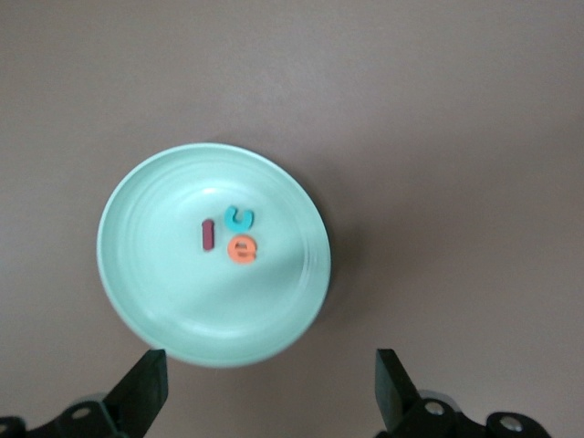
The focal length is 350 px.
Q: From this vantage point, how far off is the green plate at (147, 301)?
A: About 31.9 cm from the camera.
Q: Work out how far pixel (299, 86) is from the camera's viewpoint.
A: The depth is 28.8 cm.
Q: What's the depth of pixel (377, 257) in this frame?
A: About 32.0 cm.
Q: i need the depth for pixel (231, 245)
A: Pixel (231, 245) sits about 30.7 cm away.
